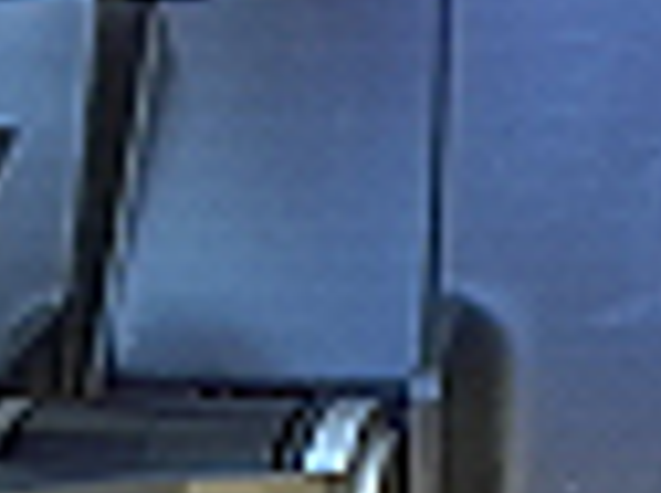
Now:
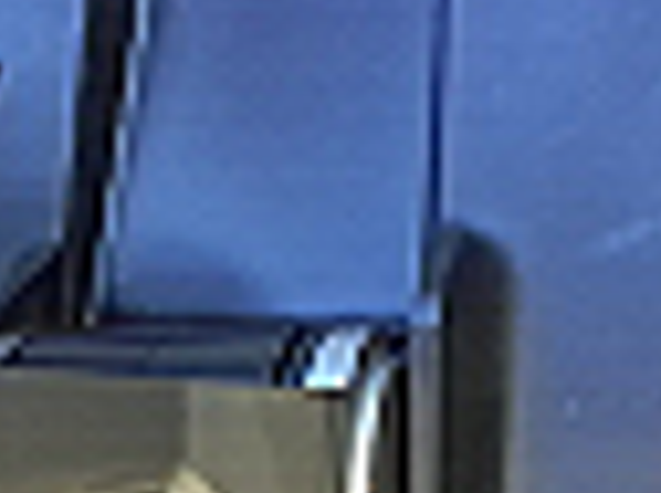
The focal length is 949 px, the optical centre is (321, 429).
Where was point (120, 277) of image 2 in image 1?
[123, 339]
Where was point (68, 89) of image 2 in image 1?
[79, 159]
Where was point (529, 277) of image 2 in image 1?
[529, 352]
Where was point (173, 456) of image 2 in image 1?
out of view
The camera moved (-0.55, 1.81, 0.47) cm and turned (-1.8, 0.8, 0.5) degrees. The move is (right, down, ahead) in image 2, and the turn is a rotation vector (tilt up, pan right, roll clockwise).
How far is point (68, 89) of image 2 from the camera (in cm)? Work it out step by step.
Same point in image 1: (79, 159)
Lens distortion: small
Without the rotation = (79, 159) rotated by (1.8, -0.8, -0.5) degrees = (60, 128)
Disparity in y = 128 - 89 = 39 px
Pixels from centre = 128 - 429 = -301 px
Depth = (focal length × move down - pixels from centre × move ahead) / disparity = (949 × 1.81 - (-301) × 0.47) / 39 = (1717.69 - (-141.47)) / 39 = 1859.16 / 39 = 47.7 cm
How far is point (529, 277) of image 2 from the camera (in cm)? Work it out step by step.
Same point in image 1: (529, 352)
Lens distortion: small
Without the rotation = (529, 352) rotated by (1.8, -0.8, -0.5) degrees = (515, 320)
Disparity in y = 320 - 277 = 43 px
Pixels from centre = 320 - 429 = -109 px
Depth = (focal length × move down - pixels from centre × move ahead) / disparity = (949 × 1.81 - (-109) × 0.47) / 43 = (1717.69 - (-51.23)) / 43 = 1768.92 / 43 = 41.1 cm
